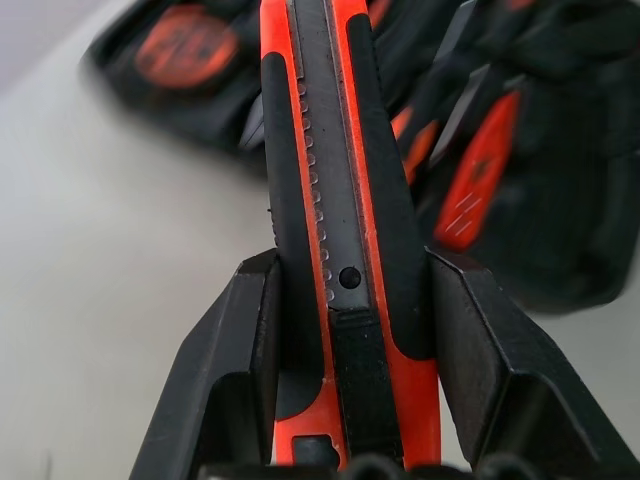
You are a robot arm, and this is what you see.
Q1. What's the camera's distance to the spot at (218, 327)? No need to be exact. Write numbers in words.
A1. Sixty-six millimetres.

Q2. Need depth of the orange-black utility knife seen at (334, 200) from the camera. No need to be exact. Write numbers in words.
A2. Ninety-five millimetres.

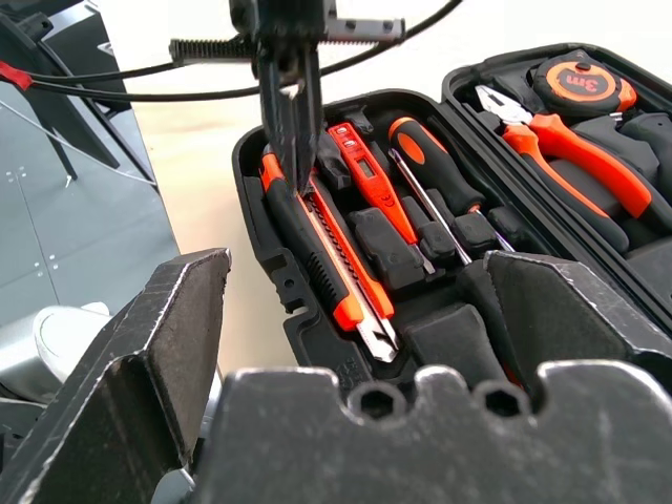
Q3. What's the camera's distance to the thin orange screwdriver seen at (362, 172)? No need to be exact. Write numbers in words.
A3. Two hundred forty-nine millimetres.

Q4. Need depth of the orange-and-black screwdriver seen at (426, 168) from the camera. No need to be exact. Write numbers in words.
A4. Two hundred forty-seven millimetres.

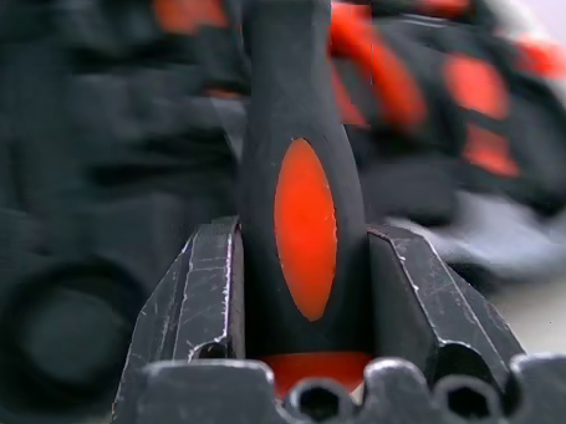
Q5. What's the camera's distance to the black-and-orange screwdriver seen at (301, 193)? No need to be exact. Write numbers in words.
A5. Eighty-four millimetres.

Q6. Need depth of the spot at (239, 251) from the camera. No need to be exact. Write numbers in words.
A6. Seventy-eight millimetres.

